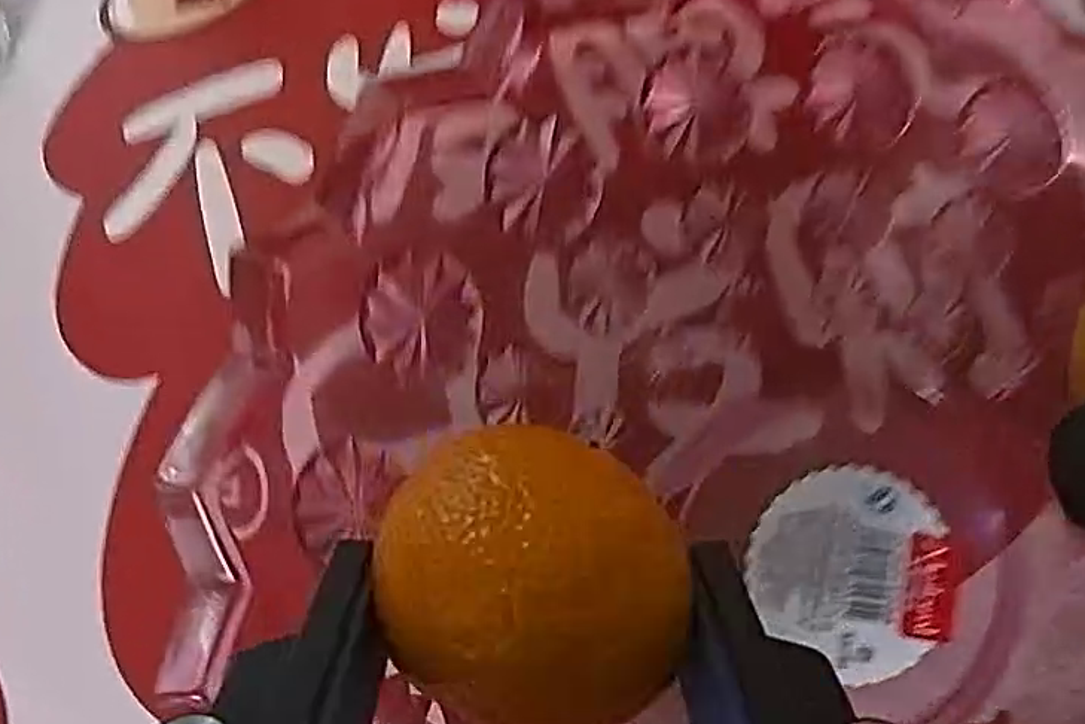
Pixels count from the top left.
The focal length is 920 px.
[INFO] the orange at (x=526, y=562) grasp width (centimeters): 3.9
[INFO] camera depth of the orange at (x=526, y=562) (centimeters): 9.7
